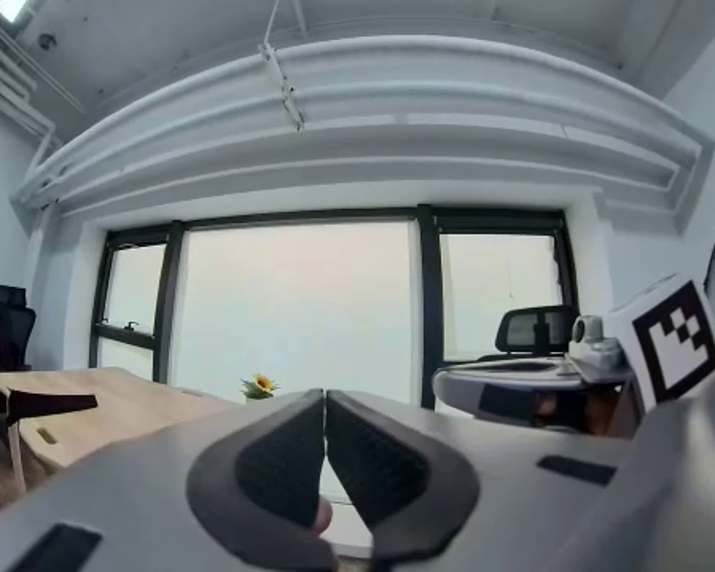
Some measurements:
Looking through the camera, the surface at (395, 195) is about 1.240 meters away.
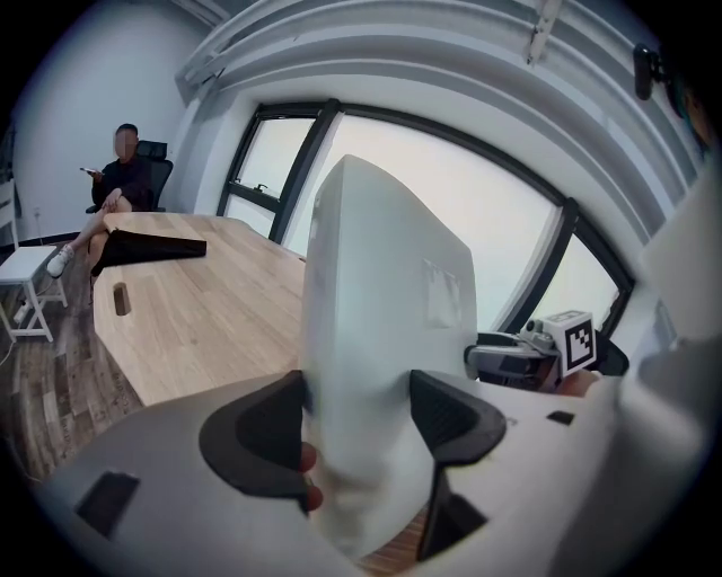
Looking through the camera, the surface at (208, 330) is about 0.241 meters away.
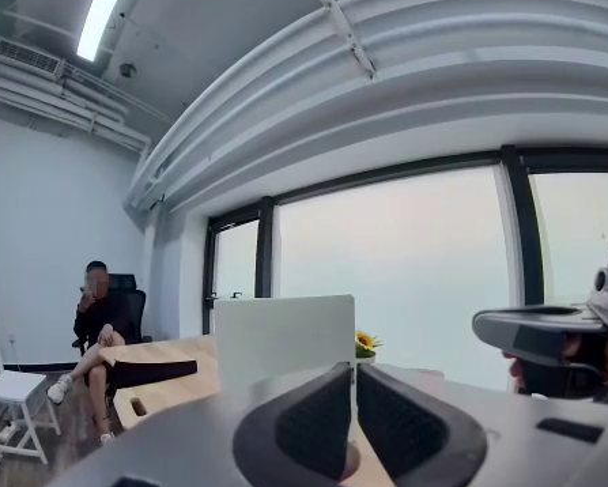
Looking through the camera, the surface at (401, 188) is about 1.139 meters away.
